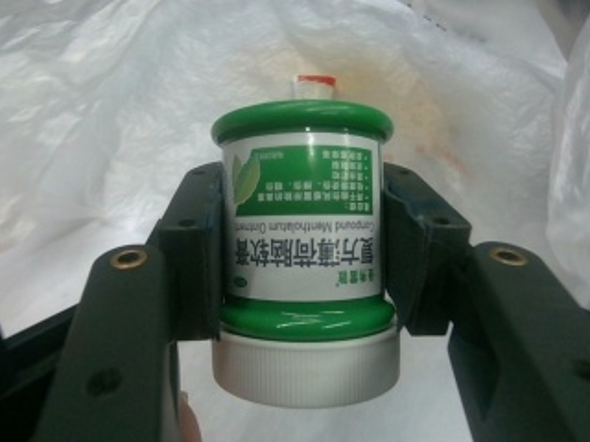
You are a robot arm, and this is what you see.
In the real scene, the point at [531, 48] and the point at [369, 369] are separated by 39.5 centimetres, point to point.
The scene depth at the point at [290, 253] is 8.2 centimetres.
Along the optical axis, the point at [531, 48] lies beyond the point at [369, 369] by 28.7 centimetres.
The camera's distance to the point at [364, 234] comes out to 8.7 centimetres.
Between the point at [323, 72] and the point at [190, 402], the one lying at greater depth is the point at [323, 72].
The camera's distance to the point at [131, 139] comes out to 25.6 centimetres.
Measured in 3D, the distance from the point at [323, 72] to the point at [190, 402] is 25.8 centimetres.
The direct distance between the point at [290, 253] and the point at [364, 234] works out to 1.7 centimetres.
